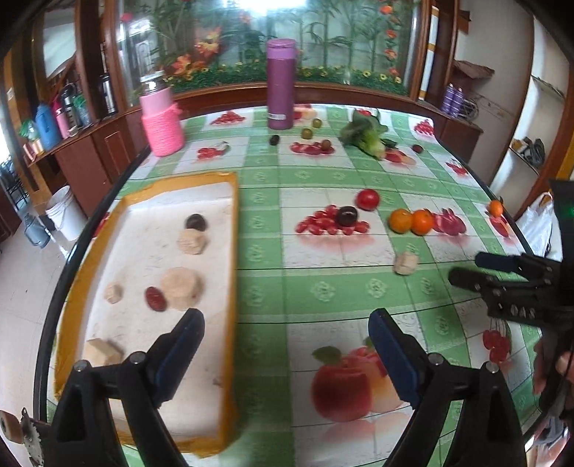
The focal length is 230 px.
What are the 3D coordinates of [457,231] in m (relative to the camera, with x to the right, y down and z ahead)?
(0.268, -0.008, 0.282)

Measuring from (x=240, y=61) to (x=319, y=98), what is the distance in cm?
50.2

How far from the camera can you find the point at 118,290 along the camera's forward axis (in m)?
0.19

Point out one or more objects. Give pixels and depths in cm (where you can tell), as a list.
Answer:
- dark plum [196,222]: 25.2 cm
- pink knit-covered jar [162,118]: 35.2 cm
- purple flask [281,84]: 41.1 cm
- shallow yellow-rimmed tray [230,252]
- round table [326,289]: 21.7 cm
- red date [155,298]: 18.7 cm

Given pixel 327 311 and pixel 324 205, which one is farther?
pixel 324 205

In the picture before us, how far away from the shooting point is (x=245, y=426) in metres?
0.13

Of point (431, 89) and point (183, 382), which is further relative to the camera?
point (431, 89)

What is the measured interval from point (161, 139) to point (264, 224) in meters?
0.31

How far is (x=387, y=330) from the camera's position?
87 millimetres

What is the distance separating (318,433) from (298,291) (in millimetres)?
135

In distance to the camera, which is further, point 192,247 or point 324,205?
point 324,205

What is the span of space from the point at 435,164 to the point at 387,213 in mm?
281

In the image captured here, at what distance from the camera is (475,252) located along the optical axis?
0.25 meters

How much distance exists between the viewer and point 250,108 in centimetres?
54.2

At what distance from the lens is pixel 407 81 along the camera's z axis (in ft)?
3.45

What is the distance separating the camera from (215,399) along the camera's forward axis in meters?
0.14

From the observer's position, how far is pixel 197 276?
0.722 ft

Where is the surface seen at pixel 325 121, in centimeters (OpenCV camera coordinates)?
(10.0, -29.2, 53.4)
